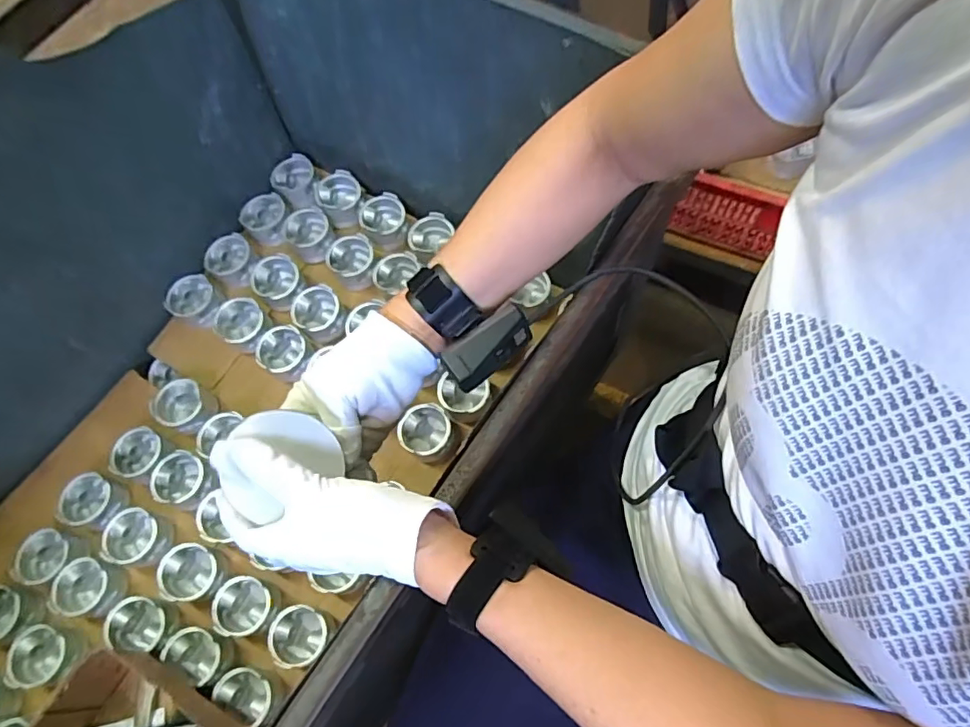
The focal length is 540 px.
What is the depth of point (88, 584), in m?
0.74
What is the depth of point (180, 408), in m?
0.83
